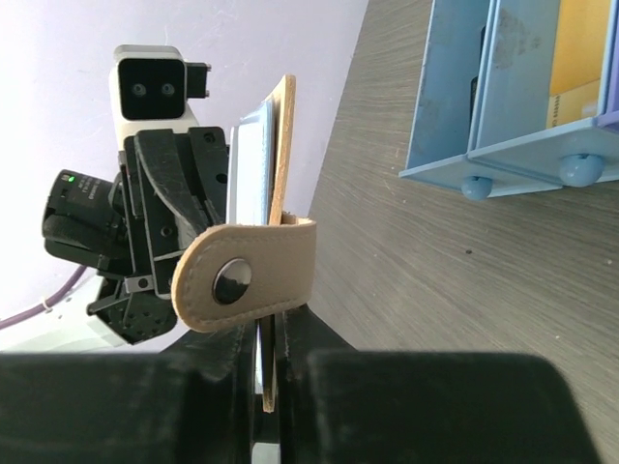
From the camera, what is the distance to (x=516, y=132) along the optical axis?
0.259 m

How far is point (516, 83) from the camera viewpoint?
10.24 inches

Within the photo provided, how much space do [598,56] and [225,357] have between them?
27.0 centimetres

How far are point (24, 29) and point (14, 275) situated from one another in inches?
16.12

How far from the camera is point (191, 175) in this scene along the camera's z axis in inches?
9.25

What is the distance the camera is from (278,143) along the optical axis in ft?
0.340

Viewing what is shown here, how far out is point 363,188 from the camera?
1.815 feet

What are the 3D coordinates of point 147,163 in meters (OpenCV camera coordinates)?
(-0.091, -0.038, 0.227)

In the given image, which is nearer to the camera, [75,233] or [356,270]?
[75,233]

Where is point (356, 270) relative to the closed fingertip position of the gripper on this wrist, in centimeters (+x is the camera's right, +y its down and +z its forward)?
(7.2, 3.0, 37.9)

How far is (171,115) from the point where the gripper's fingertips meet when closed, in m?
0.176

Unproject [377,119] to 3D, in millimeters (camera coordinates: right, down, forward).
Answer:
(87, -146, 552)

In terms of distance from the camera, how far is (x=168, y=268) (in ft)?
0.764

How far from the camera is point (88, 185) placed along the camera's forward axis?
307 mm

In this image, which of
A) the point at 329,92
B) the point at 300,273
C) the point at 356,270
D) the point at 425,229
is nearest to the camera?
the point at 300,273

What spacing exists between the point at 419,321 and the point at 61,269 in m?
0.637

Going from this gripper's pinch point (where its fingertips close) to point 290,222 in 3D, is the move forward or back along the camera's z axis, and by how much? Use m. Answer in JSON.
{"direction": "back", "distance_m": 0.047}

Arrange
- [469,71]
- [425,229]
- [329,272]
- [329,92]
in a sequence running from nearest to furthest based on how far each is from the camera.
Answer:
[469,71]
[425,229]
[329,272]
[329,92]

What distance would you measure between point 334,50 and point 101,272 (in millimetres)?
582

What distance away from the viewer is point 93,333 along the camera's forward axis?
0.360 m

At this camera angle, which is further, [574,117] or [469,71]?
[469,71]

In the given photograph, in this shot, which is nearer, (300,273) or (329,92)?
(300,273)

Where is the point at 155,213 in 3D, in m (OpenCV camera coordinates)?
(-0.089, -0.011, 0.234)

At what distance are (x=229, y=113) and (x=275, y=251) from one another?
68.0 cm

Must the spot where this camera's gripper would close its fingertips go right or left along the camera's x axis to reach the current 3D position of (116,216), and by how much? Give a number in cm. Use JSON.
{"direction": "left", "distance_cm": 13.2}

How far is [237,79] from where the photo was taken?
2.329 ft

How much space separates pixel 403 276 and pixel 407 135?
0.524 ft
